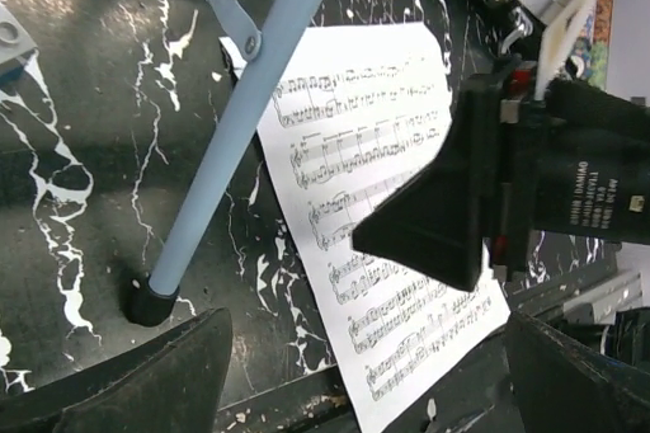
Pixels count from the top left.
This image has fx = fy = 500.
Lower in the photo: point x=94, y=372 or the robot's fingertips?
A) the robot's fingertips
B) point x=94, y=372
B

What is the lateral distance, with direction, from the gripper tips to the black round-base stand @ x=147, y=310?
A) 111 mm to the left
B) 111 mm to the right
A

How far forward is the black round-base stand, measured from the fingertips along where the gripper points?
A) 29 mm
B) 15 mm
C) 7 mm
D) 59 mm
D

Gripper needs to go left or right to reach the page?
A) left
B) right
A

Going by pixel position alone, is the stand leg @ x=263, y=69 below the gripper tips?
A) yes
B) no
B

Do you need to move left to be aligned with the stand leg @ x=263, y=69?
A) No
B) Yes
B

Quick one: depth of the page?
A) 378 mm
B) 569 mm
A

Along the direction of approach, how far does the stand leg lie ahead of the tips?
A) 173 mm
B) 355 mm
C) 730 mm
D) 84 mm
D

